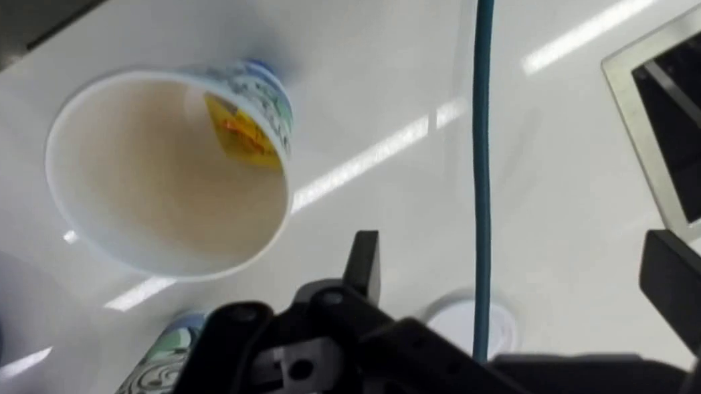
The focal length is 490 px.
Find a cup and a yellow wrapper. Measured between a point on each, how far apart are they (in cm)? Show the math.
Cup: at (173, 207), depth ≈ 23.8 cm
Yellow wrapper: at (247, 146), depth ≈ 27.1 cm
Difference in the image plane ≈ 4.0 cm
Depth difference = 27.1 - 23.8 = 3.3 cm
Straight-line distance = √(difference in the image plane² + depth difference²) = √(4.0² + 3.3²) = 5.2 cm
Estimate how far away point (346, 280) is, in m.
0.126
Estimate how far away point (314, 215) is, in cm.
37.8
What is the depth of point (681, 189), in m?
0.409
